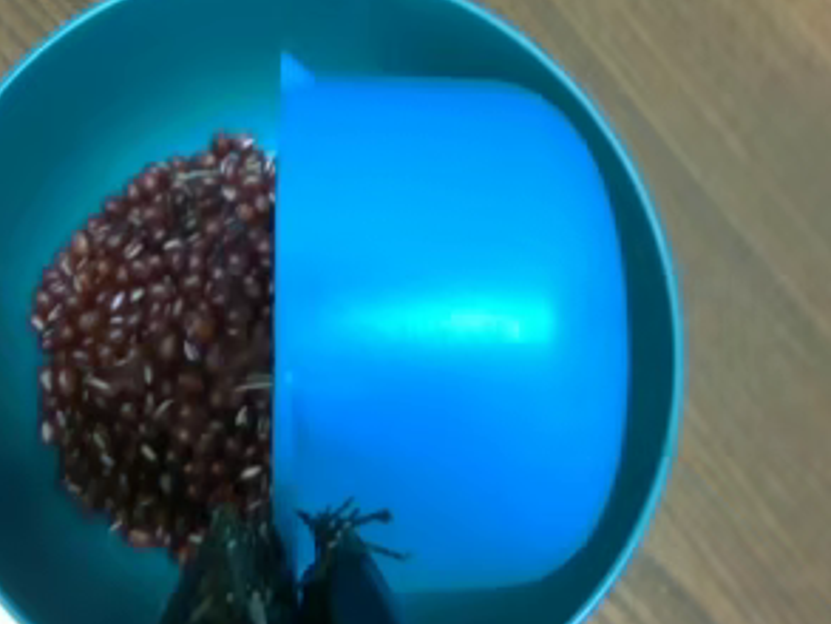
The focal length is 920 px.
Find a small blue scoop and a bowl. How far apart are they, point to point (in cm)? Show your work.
Small blue scoop: pixel (449, 268), depth ≈ 11.1 cm
Bowl: pixel (148, 75), depth ≈ 23.0 cm
Gap across the image ≈ 7.2 cm
Depth gap = 23.0 - 11.1 = 11.9 cm
Distance = √(gap across the image² + depth gap²) = √(7.2² + 11.9²) = 13.9 cm
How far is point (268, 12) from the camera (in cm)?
22.1
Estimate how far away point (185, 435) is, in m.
0.231
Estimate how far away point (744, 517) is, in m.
0.310
